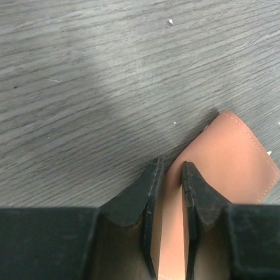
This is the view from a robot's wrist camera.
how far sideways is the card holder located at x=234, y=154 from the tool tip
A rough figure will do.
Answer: Right: 4 centimeters.
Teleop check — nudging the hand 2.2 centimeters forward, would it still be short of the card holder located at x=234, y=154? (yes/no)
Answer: No.
